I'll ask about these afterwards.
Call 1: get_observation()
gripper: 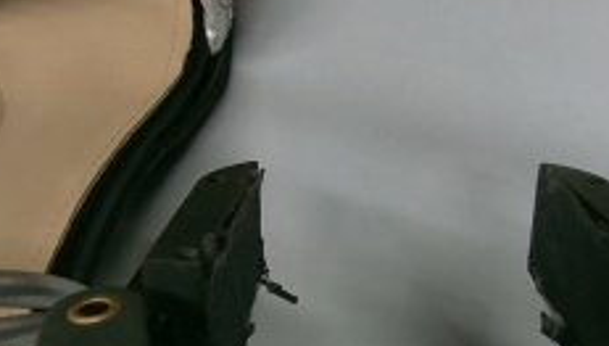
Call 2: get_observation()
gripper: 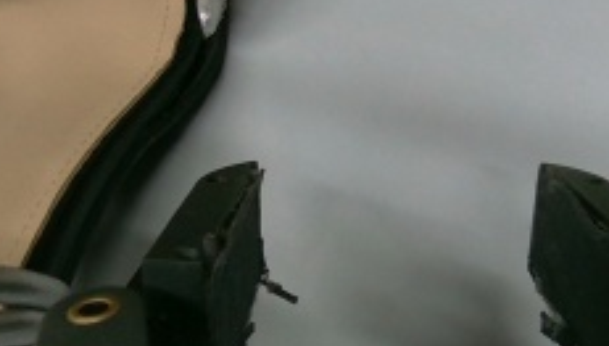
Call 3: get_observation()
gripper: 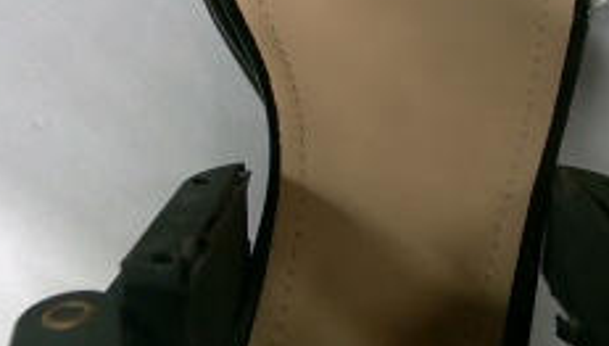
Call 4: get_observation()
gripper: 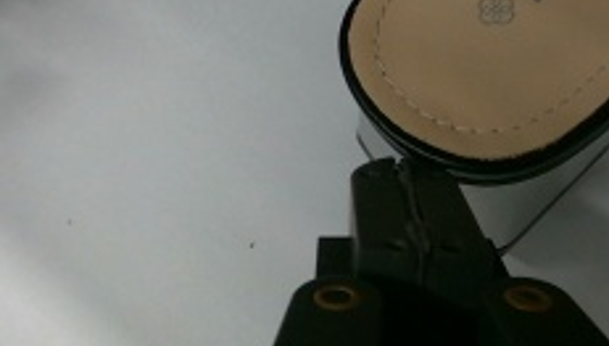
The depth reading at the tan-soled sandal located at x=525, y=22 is 9.5 centimetres.
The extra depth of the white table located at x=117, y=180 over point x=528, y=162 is 11.2 centimetres.
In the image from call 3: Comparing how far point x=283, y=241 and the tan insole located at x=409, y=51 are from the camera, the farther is the tan insole located at x=409, y=51.
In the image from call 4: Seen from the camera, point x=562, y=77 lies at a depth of 9.0 centimetres.
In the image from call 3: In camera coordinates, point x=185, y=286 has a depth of 6.9 centimetres.
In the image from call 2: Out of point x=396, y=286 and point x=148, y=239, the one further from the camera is point x=148, y=239.
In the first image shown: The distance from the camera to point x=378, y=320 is 13.5 centimetres.
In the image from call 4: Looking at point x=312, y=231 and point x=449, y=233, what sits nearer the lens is point x=449, y=233.
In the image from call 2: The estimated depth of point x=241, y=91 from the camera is 16.5 centimetres.
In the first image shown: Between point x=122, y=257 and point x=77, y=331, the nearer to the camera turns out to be point x=77, y=331.
